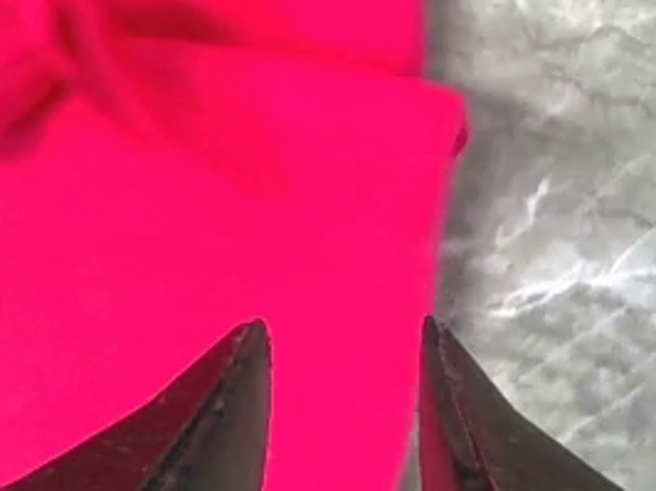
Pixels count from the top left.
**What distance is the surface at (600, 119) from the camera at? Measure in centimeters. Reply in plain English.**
The z-distance from the camera to the surface at (600, 119) is 22 centimetres.

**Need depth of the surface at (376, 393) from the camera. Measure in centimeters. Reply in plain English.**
Looking through the camera, the surface at (376, 393) is about 24 centimetres away.

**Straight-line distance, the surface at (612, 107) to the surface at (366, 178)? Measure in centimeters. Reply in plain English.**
In the real scene, the surface at (612, 107) and the surface at (366, 178) are separated by 6 centimetres, point to point.

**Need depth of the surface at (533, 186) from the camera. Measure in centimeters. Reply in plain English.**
Judging by eye, the surface at (533, 186) is 23 centimetres from the camera.

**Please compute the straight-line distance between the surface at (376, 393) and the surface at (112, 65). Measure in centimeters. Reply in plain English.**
The actual distance between the surface at (376, 393) and the surface at (112, 65) is close to 10 centimetres.

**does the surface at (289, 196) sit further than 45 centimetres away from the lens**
No.

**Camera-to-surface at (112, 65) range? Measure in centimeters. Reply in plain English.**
The distance from the camera to the surface at (112, 65) is 21 centimetres.

